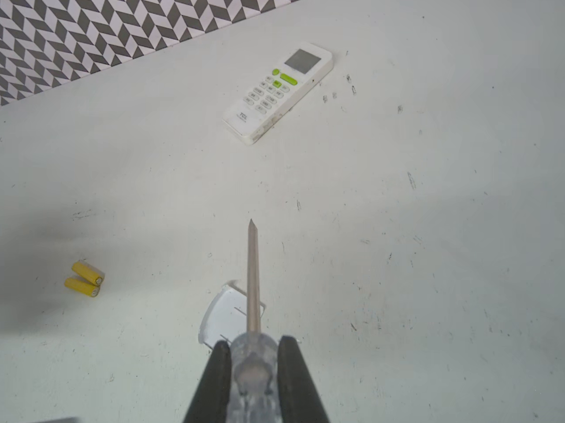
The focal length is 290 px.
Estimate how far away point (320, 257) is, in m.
0.25
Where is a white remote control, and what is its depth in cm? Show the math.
Position in the image: (293, 75)
Edge pixels: (233, 132), (322, 49)
Size in pixels = sqrt((322 - 233)**2 + (132 - 49)**2) = 122 px
Actual size ~ 14.5 cm
Distance = focal length * actual size / size in pixels = 290 * 14.5 / 122 = 34.5 cm
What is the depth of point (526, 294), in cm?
19.2
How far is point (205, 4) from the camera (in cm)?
45.8
